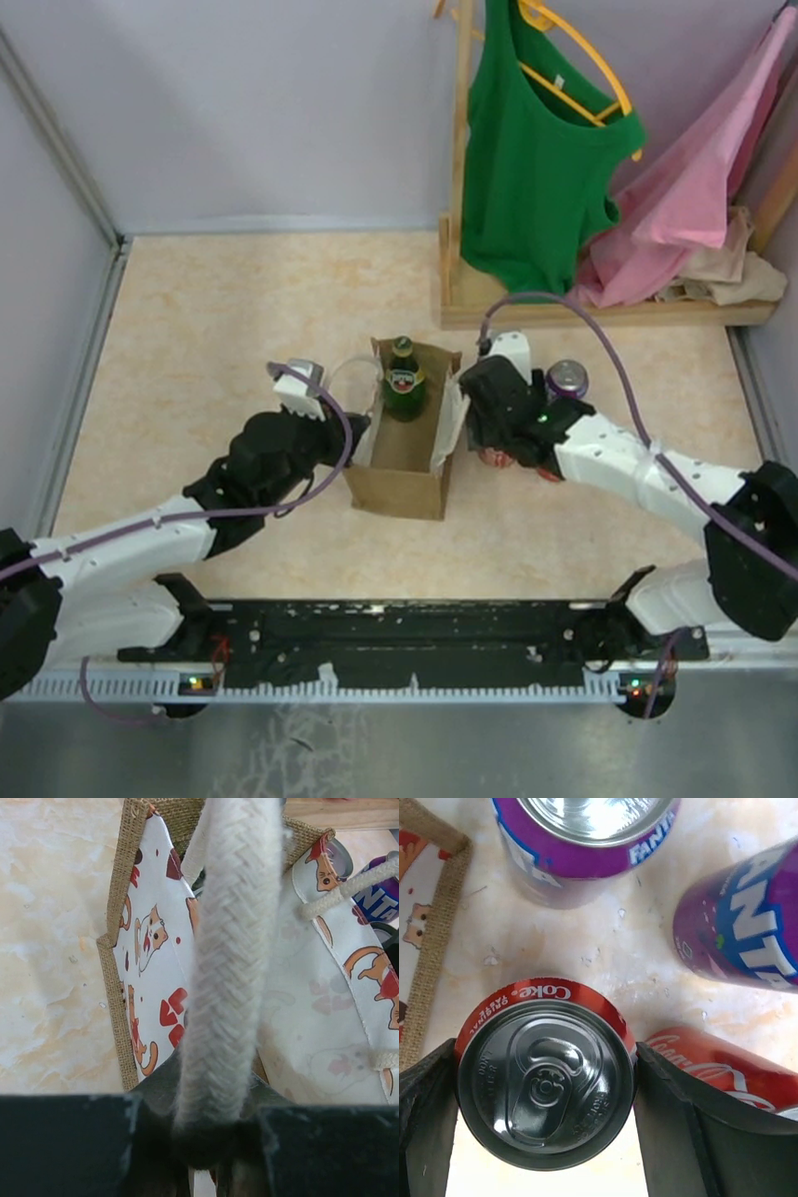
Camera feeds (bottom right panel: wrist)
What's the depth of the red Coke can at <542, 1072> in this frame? 0.112 meters or so.
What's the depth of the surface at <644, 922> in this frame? 0.228 meters or so.
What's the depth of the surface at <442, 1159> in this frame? 0.104 meters or so.
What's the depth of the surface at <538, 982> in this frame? 0.118 meters or so.
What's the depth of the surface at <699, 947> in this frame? 0.193 meters or so.
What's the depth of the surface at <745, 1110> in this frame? 0.084 meters or so.
